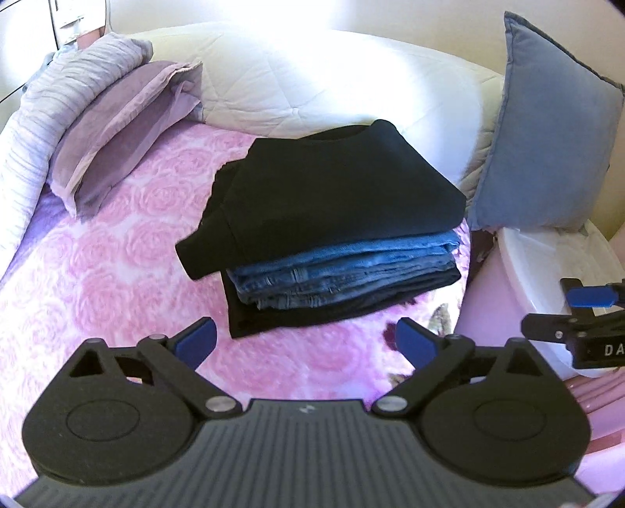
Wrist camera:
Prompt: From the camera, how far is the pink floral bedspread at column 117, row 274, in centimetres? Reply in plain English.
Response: The pink floral bedspread at column 117, row 274 has a depth from the camera of 43.6 cm.

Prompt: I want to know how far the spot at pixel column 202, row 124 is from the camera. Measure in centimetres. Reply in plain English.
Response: Looking through the camera, the spot at pixel column 202, row 124 is about 67.9 cm away.

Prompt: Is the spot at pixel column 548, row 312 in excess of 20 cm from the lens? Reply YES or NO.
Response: YES

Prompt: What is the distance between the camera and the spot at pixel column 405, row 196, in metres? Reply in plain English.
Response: The spot at pixel column 405, row 196 is at a depth of 0.358 m.

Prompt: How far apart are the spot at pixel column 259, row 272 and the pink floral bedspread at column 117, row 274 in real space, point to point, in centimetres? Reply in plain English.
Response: The estimated distance from the pink floral bedspread at column 117, row 274 to the spot at pixel column 259, row 272 is 30.7 cm.

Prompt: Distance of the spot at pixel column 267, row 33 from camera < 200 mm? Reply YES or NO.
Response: NO

